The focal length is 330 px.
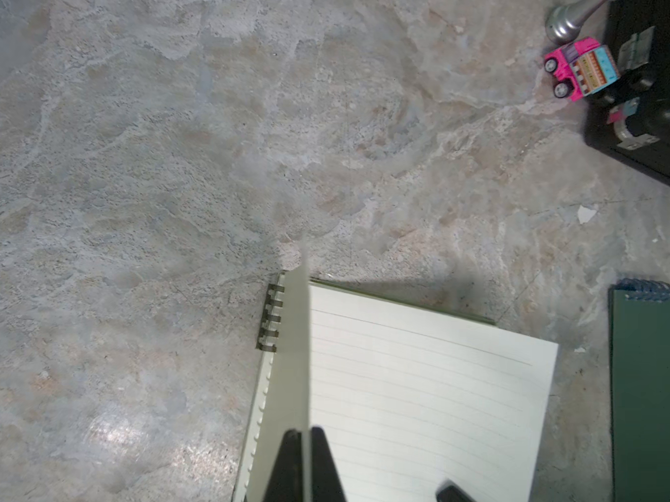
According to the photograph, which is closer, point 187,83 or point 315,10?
point 187,83

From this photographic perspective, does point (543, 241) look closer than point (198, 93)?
No

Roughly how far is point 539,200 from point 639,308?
131 mm

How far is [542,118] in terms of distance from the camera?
317 millimetres

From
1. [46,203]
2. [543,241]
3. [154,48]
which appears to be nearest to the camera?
[46,203]

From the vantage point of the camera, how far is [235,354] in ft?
0.741

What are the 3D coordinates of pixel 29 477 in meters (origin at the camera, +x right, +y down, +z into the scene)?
(-0.189, 0.131, 0.186)

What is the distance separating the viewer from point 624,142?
300 millimetres

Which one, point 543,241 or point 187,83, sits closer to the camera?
point 187,83

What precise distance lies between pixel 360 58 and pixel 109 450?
321 millimetres

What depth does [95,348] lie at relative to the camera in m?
0.202

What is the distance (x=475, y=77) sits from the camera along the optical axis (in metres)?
0.301

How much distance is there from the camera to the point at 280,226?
0.797ft

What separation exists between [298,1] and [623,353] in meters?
0.395

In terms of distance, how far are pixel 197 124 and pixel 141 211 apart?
7.1 centimetres

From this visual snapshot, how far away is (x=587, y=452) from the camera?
0.304m

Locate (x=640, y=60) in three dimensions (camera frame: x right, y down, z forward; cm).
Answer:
(24.3, -14.3, 29.3)

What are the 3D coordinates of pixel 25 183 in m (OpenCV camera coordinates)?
(-0.203, -0.042, 0.198)

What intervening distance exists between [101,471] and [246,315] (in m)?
0.128

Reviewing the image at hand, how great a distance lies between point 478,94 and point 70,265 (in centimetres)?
34.0

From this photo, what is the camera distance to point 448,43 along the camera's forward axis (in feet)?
0.975

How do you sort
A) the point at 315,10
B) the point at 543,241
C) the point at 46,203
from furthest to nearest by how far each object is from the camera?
the point at 543,241
the point at 315,10
the point at 46,203

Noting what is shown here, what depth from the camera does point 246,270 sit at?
0.765 feet
